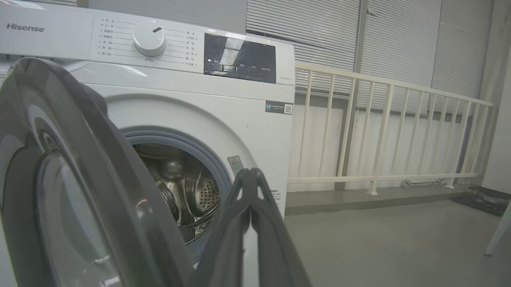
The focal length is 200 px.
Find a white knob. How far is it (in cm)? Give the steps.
Position in the image: (149, 39)
Opposite edges: (145, 24), (154, 56)
Size in pixels = sqrt((154 - 145)^2 + (56 - 24)^2) = 33 px
True size: about 5.2 cm
Depth = focal length * true size / size in pixels = 200 * 5.2 / 33 = 31.5 cm
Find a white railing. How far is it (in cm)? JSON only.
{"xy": [471, 108], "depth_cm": 156.1}
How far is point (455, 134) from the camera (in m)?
1.582
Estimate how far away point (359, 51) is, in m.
1.250
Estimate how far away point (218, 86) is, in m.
0.376
